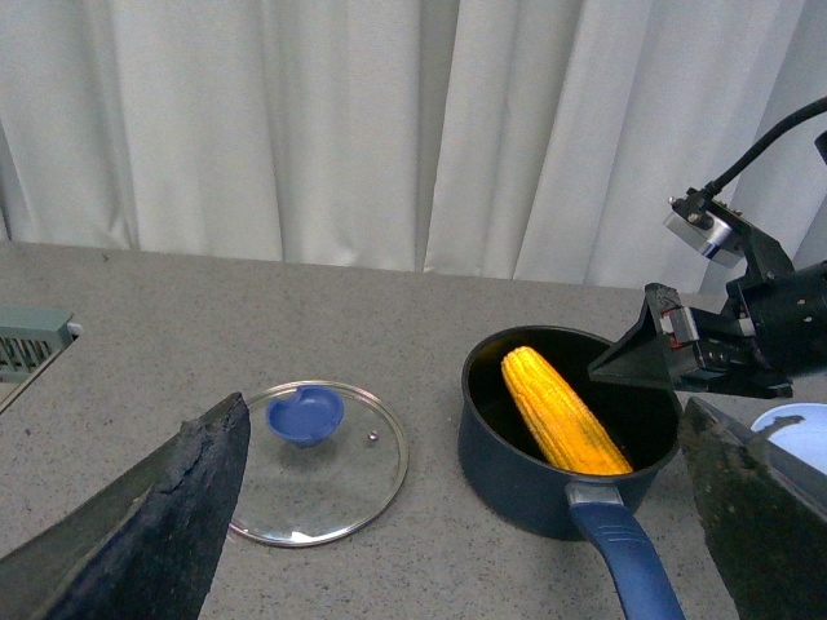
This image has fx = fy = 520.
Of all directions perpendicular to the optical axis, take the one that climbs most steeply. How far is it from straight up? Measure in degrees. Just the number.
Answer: 33
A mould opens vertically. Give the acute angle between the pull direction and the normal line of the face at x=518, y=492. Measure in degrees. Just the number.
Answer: 84
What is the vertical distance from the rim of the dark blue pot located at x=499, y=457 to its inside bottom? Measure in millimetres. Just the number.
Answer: 77
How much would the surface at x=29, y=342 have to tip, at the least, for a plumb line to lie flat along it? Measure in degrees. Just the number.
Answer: 3
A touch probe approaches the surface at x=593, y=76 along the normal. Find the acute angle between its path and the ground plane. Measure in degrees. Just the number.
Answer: 3
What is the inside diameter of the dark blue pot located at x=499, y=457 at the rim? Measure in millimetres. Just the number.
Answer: 161
